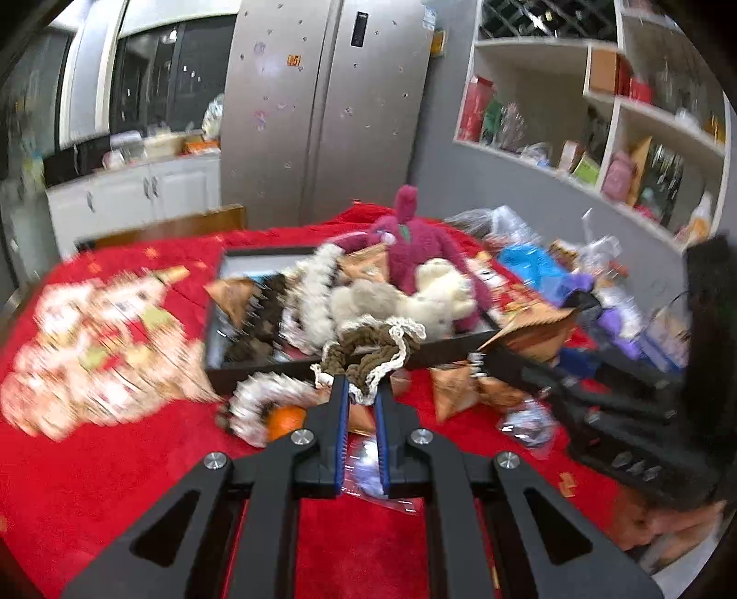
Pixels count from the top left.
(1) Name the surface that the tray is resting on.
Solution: A table with a red cloth
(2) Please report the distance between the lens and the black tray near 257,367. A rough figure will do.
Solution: 22 cm.
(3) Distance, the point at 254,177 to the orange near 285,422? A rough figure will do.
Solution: 119 cm.
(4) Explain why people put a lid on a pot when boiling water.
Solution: A lid traps heat, so the water boils faster.
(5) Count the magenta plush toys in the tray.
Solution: There is one magenta plush toy.
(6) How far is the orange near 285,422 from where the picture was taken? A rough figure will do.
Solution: 19 cm.
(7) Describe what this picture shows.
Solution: A black gripper holds a brown and white fuzzy loop over a red-covered table, where a tray of soft toys and other fluffy items sits in front of a large metal fridge.
